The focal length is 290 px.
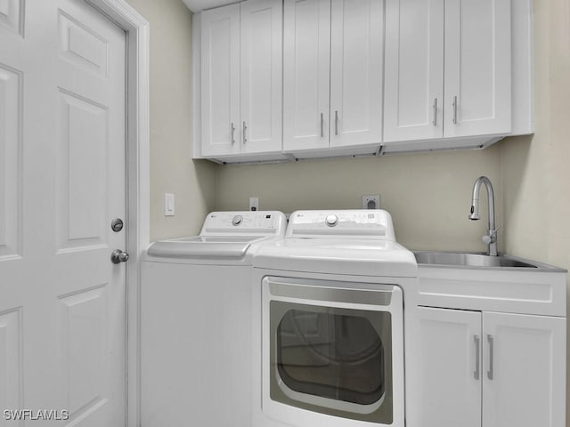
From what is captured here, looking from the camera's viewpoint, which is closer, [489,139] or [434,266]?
[434,266]

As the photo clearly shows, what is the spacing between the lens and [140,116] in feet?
4.91

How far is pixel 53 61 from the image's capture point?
1149 millimetres

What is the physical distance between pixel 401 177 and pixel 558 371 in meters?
1.21

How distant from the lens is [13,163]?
1020 millimetres

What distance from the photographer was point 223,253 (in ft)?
4.33

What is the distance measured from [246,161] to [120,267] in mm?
1124

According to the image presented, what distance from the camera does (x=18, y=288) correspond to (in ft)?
3.34

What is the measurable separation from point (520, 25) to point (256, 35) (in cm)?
144

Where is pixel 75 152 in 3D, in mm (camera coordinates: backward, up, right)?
(-1237, 259, -891)

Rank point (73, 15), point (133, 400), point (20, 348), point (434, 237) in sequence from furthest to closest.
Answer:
point (434, 237) > point (133, 400) > point (73, 15) > point (20, 348)

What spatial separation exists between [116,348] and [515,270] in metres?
1.87

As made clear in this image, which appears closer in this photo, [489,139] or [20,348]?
[20,348]

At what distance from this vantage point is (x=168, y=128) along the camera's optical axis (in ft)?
5.71

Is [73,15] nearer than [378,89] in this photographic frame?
Yes

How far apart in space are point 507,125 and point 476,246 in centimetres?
74

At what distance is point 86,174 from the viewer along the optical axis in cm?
129

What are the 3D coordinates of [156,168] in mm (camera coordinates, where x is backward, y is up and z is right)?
(-1630, 252, -720)

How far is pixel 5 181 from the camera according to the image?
3.26 feet

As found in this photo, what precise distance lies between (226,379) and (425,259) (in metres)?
1.32

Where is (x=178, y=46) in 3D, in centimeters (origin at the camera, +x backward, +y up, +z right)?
(-184, 105, -67)

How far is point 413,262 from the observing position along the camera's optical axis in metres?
1.09

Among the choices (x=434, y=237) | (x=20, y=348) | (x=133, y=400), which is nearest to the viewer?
(x=20, y=348)
